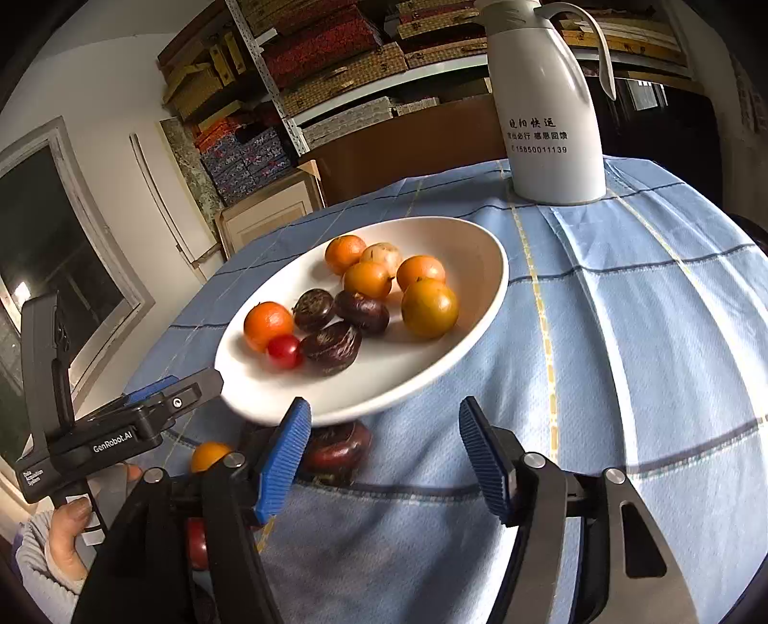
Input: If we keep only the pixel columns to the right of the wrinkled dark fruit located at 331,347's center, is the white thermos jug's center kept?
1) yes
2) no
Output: 1)
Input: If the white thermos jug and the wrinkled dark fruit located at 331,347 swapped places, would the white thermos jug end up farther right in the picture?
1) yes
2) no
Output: 2)
